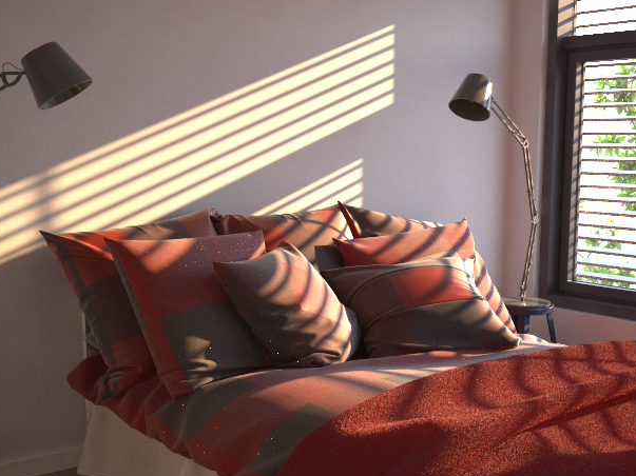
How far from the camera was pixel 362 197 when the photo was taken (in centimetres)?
457

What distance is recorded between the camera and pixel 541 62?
16.4 ft

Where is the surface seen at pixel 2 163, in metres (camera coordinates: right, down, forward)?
(-1.16, -0.27, 3.52)

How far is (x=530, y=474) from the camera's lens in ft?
7.25

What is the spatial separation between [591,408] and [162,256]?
5.07 feet

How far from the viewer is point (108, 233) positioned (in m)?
3.54

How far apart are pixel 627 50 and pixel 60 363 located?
312 cm

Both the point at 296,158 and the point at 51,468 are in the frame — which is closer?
the point at 51,468

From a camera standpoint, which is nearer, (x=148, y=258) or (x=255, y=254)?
(x=148, y=258)

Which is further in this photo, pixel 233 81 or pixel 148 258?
pixel 233 81

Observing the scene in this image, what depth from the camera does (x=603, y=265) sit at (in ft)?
16.2

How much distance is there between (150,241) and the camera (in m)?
3.33

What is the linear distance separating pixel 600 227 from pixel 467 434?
9.76ft

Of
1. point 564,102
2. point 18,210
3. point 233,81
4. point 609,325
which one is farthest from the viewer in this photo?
point 564,102

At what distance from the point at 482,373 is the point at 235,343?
3.04 feet

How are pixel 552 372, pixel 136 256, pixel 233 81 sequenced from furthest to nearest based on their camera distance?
pixel 233 81
pixel 136 256
pixel 552 372

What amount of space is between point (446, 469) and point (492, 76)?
129 inches

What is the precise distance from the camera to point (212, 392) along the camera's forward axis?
10.1 feet

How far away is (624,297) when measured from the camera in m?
4.79

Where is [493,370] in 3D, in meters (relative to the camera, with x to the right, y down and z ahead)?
(0.53, 0.40, 2.79)

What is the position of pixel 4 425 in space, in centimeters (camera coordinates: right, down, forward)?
(-120, 72, 359)

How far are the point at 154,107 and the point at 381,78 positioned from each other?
1229 mm

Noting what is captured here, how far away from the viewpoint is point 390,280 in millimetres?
3647
